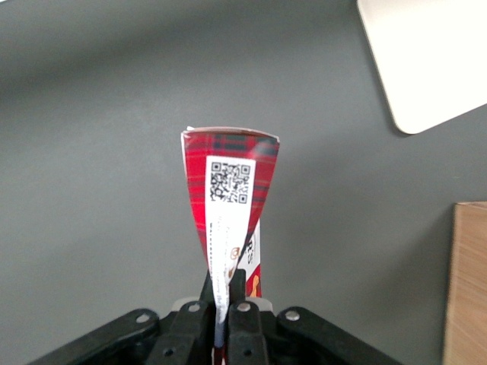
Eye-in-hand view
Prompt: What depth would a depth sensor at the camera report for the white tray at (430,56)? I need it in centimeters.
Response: Roughly 50.5 cm

